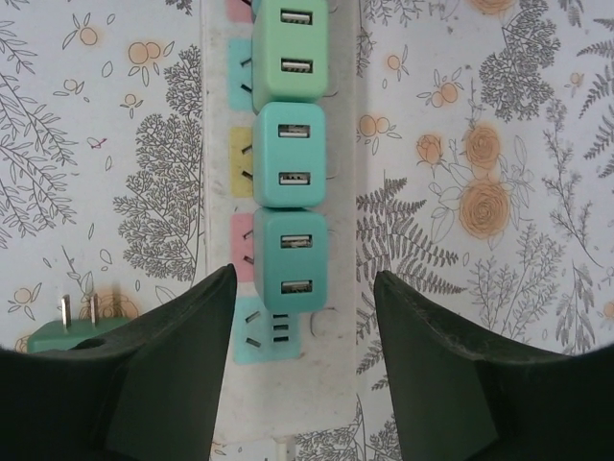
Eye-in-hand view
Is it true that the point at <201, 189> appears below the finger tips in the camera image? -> No.
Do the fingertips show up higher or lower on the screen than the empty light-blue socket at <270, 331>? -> In the picture, the fingertips appear higher than the empty light-blue socket at <270, 331>.
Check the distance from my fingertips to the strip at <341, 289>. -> The strip at <341, 289> is 57 millimeters away.
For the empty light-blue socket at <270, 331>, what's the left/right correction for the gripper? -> Something like 18 millimeters to the left.
